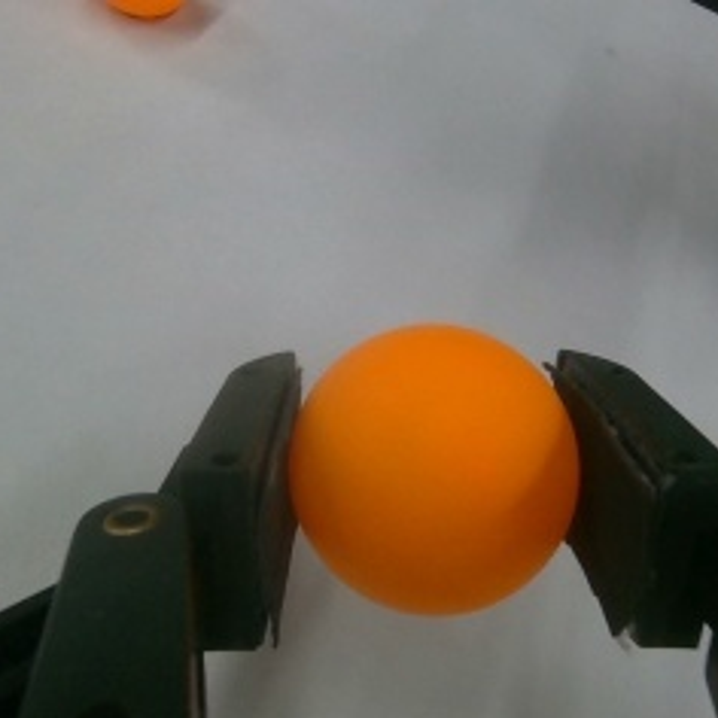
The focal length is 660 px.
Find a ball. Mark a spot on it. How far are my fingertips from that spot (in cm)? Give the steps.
Where the fingertips would meet: pixel (418, 409), depth ≈ 11.4 cm
Ball: pixel (427, 463), depth ≈ 6.7 cm
Forward = object depth - fingertip depth = 6.7 - 11.4 = -4.7 cm
Right of the fingertips ≈ -0.3 cm
Down from the fingertips ≈ 0.3 cm
Total distance = √(forward² + right² + down²) = √((-4.7)² + (-0.3)² + 0.3²) = 4.7 cm
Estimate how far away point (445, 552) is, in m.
0.069
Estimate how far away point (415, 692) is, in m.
0.128
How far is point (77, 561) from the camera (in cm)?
6.2
